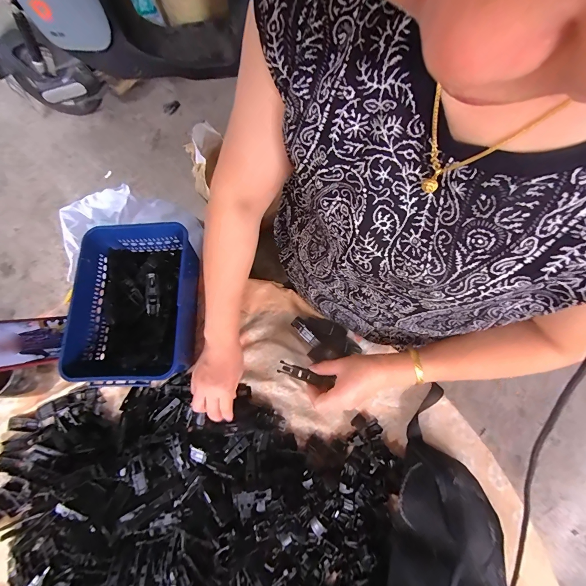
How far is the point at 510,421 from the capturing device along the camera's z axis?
1153mm

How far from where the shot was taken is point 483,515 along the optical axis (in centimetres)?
41.5

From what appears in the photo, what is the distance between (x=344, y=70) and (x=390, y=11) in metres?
0.037

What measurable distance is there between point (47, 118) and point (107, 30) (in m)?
0.523

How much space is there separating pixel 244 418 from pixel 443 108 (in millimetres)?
466

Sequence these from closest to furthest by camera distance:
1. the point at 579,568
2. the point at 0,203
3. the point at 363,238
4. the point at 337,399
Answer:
the point at 363,238 → the point at 337,399 → the point at 579,568 → the point at 0,203

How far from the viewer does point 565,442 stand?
1090mm

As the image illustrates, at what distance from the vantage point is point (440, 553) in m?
0.380

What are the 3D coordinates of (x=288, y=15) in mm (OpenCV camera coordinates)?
(-3, -189, 205)

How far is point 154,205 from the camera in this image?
2.611ft

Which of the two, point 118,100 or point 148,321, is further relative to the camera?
point 118,100

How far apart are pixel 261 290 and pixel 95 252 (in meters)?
0.285

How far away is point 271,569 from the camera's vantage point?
42.0 centimetres

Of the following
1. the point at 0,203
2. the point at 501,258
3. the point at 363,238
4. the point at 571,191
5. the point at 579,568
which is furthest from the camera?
the point at 0,203

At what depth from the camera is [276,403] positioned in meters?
0.502

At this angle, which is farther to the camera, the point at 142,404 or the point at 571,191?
the point at 142,404

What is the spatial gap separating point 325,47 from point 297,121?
5.0 cm

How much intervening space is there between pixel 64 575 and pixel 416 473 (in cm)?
50.7

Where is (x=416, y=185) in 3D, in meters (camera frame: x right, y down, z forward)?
(0.094, -0.082, 0.231)

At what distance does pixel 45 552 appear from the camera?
0.425 m

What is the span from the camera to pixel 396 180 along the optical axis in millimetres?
231

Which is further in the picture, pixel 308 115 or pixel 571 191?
pixel 308 115

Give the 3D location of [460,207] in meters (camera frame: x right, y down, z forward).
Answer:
(0.122, -0.062, 0.221)
